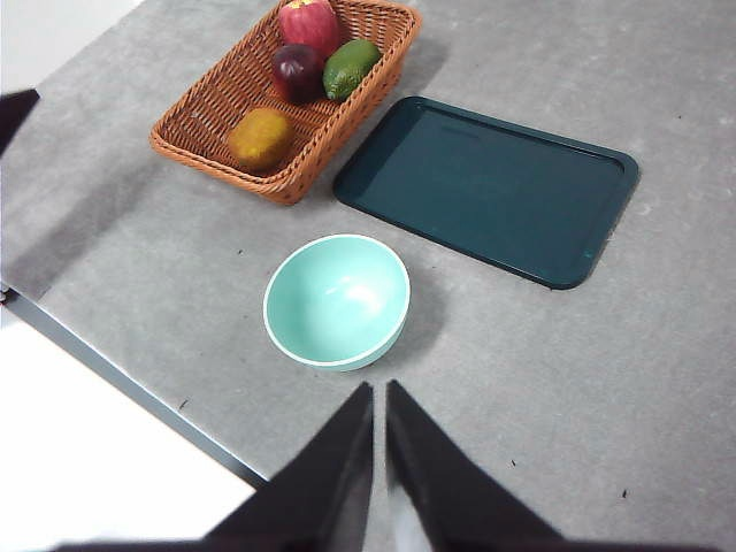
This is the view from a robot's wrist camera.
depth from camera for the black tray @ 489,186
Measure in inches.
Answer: approximately 19.9 in
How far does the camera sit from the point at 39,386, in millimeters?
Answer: approximately 477 mm
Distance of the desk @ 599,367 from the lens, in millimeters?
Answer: approximately 400 mm
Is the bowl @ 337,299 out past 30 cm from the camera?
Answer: yes
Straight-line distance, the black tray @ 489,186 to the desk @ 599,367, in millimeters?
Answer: approximately 199 mm
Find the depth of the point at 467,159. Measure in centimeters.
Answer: approximately 52.9 cm
